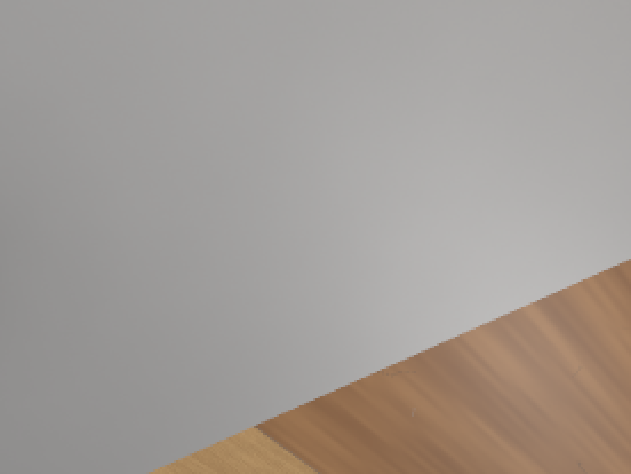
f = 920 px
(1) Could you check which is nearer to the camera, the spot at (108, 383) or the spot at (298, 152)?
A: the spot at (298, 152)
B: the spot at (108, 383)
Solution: A: the spot at (298, 152)
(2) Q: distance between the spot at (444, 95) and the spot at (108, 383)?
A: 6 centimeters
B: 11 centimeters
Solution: B: 11 centimeters
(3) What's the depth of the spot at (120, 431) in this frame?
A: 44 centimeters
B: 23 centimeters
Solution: B: 23 centimeters
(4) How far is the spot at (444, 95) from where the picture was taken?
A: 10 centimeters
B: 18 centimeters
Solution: B: 18 centimeters
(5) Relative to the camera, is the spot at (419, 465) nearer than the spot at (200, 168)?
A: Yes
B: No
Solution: B: No
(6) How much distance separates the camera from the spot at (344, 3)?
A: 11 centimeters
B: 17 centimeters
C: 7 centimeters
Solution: B: 17 centimeters
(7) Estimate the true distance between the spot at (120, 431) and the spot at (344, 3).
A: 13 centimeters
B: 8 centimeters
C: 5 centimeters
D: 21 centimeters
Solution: A: 13 centimeters
